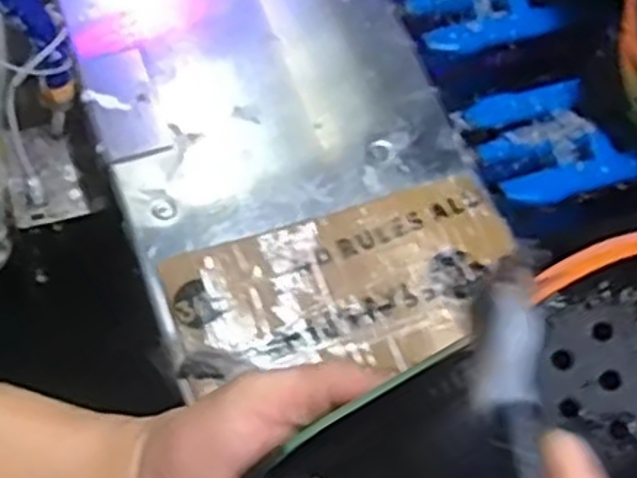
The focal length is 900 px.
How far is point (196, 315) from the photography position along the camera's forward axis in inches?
21.78

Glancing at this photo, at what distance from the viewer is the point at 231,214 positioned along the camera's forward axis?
60.0cm

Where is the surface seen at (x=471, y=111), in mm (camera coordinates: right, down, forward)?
(113, -94, 713)

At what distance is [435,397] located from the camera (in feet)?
1.106

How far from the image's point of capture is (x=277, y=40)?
68.4cm

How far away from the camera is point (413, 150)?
0.645 metres

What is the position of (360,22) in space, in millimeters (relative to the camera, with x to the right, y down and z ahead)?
(29, -158, 695)

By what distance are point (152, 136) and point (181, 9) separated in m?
0.124

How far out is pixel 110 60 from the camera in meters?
0.648

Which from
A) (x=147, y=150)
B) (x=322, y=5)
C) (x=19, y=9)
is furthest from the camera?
(x=322, y=5)

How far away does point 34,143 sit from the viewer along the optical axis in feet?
2.196

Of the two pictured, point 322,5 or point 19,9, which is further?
point 322,5

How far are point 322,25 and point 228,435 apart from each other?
1.384 ft

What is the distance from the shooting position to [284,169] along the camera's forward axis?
2.030ft

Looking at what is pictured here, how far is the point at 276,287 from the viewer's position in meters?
0.571

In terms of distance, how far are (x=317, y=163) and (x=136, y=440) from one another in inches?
11.85

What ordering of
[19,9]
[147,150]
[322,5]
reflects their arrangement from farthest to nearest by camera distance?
1. [322,5]
2. [147,150]
3. [19,9]

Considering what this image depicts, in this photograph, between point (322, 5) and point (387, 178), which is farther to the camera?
point (322, 5)

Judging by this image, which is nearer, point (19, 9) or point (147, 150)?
point (19, 9)

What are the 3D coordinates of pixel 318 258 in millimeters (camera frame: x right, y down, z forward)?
(-1, 13, 586)

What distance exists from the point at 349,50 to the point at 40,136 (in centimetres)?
23.8

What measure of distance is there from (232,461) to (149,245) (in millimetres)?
265

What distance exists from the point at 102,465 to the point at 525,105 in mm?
480
